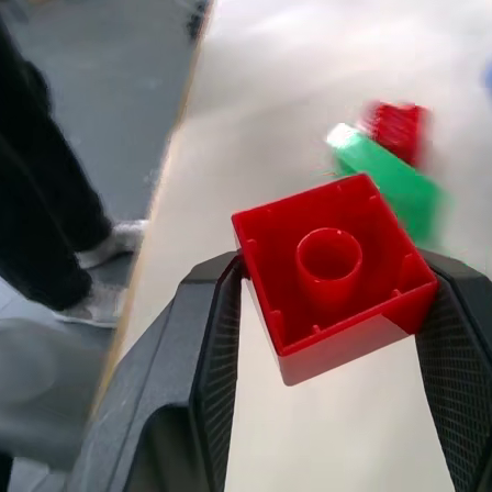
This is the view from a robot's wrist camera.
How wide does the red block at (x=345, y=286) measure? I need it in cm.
3.1 cm.

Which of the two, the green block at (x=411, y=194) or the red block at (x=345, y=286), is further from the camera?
The green block.

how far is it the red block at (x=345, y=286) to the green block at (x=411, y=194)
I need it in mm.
102 mm.

